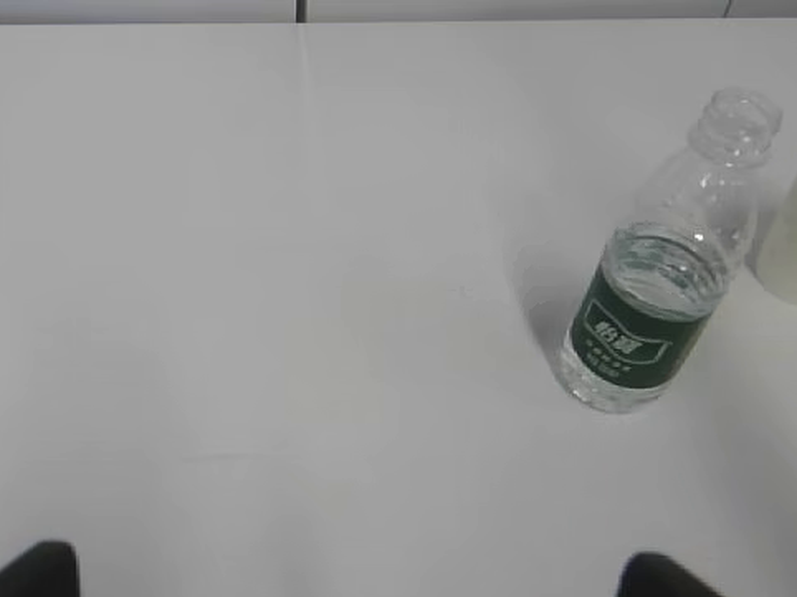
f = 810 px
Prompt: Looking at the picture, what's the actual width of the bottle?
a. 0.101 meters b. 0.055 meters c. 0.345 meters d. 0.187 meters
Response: b

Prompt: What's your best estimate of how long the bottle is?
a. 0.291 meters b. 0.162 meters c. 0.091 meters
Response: b

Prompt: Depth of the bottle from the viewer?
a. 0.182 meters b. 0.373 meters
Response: b

